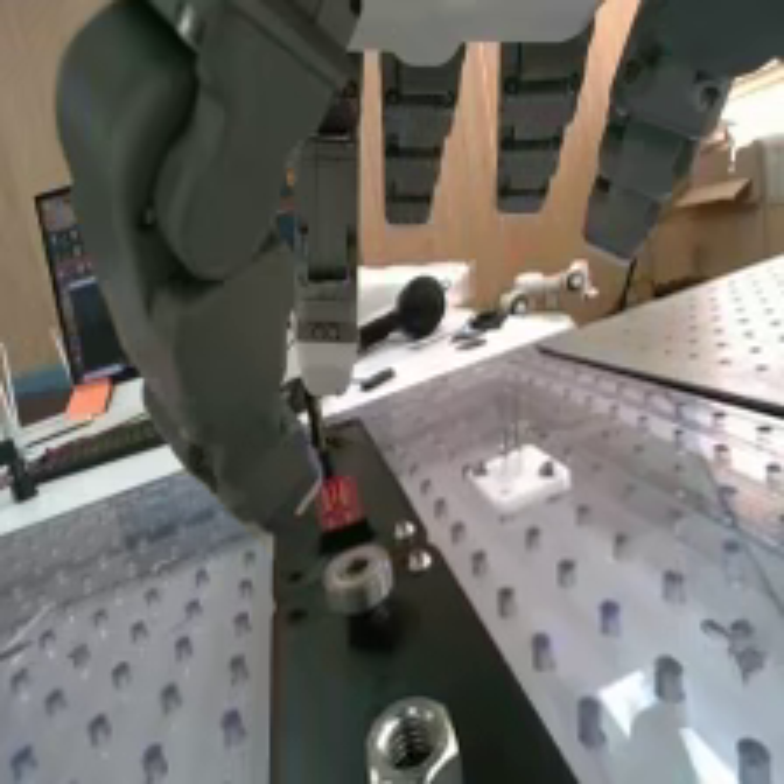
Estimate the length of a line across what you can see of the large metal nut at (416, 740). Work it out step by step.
Physical span ≈ 1.9 cm
Endpoints: (369, 740), (456, 740)
Span in the image = 456 − 369 = 87 px
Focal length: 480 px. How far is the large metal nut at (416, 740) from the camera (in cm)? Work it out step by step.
Distance = focal length × physical span / span in the image = 480 × 1.9 / 87 = 10.5 cm
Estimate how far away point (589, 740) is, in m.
0.120
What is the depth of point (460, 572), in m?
0.191
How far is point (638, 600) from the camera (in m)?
0.155
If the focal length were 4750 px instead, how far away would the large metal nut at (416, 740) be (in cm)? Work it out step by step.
Distance = focal length × physical span / span in the image = 4750 × 1.9 / 87 = 103.7 cm
